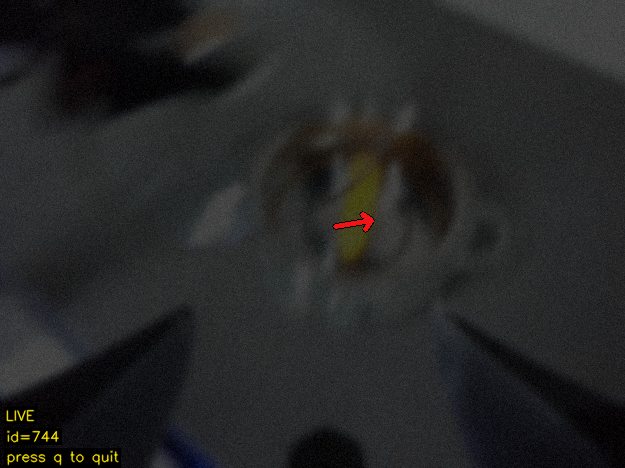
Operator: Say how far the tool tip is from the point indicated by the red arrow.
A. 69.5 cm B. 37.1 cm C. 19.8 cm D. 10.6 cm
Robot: B. 37.1 cm
